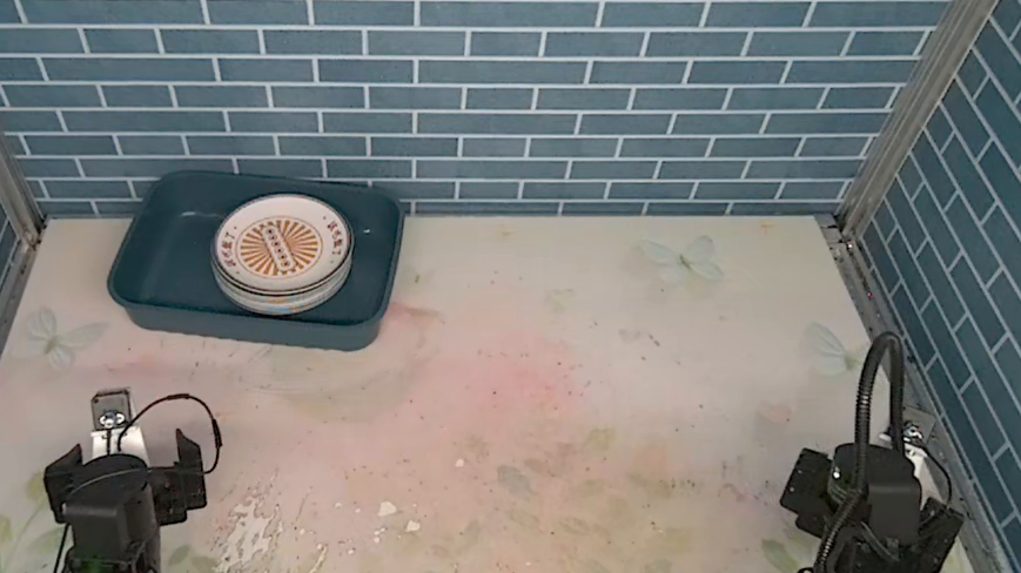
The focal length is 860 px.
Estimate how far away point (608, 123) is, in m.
1.159
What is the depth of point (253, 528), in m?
0.945
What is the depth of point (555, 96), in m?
1.126
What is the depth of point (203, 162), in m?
1.218
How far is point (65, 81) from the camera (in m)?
1.113
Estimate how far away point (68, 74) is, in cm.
110.6
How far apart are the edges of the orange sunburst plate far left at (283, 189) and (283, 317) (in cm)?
19.0
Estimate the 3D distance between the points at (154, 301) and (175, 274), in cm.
5.0
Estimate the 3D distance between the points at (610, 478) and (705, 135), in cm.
50.3
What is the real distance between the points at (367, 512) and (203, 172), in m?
0.554
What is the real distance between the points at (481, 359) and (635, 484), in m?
0.242
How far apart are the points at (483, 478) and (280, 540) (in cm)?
23.7
